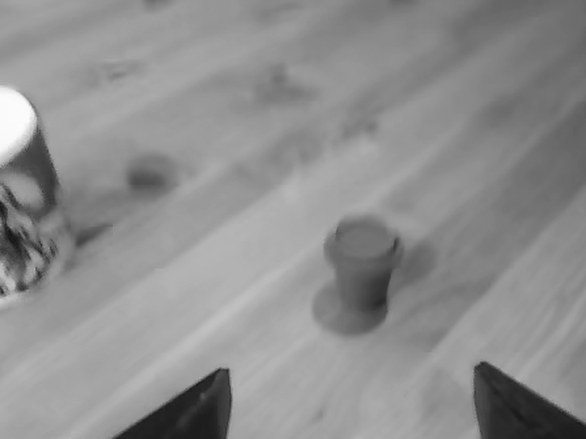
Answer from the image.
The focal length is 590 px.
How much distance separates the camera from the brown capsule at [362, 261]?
25.4 centimeters
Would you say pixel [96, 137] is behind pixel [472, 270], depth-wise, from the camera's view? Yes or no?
Yes
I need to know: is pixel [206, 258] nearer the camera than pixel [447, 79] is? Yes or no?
Yes
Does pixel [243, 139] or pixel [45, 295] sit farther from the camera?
Pixel [243, 139]
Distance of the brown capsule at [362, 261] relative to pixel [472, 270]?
7.7 centimeters
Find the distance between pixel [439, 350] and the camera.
26.4 centimeters
